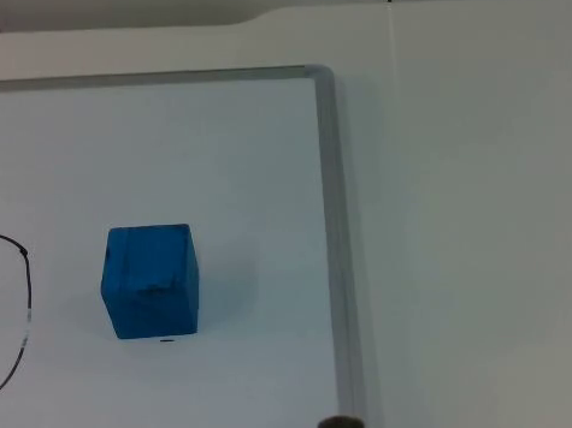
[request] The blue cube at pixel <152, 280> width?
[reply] 2.3 inches.
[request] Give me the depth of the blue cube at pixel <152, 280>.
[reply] 16.5 inches.
